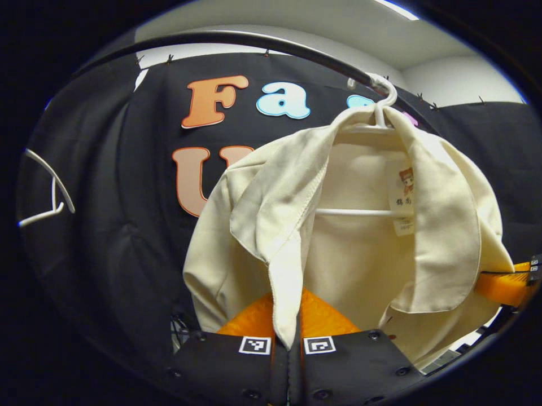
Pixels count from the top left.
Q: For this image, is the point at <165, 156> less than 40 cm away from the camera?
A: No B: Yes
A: A
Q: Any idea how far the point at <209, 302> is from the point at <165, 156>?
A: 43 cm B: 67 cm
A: B
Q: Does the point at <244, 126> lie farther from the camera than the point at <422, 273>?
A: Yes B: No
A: A
